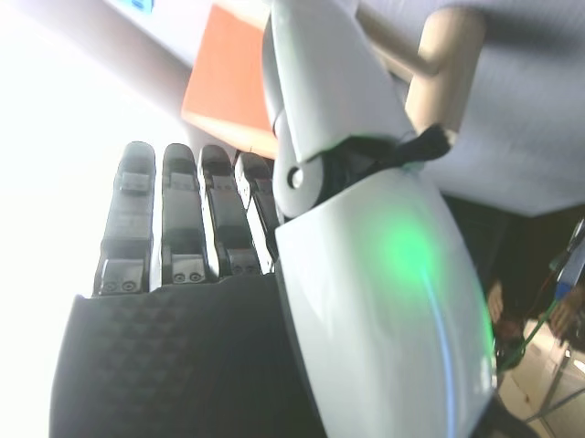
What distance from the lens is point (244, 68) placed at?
236mm

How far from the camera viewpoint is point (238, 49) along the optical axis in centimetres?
24.1

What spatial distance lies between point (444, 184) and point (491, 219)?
1.506 ft

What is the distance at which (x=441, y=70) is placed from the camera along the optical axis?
0.168 metres

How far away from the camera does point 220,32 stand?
0.249m

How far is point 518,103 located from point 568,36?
89 mm

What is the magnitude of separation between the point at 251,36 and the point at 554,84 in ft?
0.775

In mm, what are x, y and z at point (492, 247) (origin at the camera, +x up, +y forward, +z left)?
(-41, 911, -634)

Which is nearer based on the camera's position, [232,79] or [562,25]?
[562,25]

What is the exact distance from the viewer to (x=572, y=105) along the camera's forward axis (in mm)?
215

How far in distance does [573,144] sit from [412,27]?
8.27 inches

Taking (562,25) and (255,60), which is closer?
(562,25)

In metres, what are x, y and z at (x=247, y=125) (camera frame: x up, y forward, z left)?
(0.088, 0.234, 0.038)

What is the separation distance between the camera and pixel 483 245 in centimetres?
91.8

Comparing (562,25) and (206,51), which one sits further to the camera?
(206,51)

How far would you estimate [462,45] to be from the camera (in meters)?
0.167

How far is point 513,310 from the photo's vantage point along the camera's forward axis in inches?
41.87

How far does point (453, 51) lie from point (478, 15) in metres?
0.033

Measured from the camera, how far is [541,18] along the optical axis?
0.154 metres

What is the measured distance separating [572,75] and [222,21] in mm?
274

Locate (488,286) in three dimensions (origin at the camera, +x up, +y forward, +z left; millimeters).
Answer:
(-167, 917, -627)
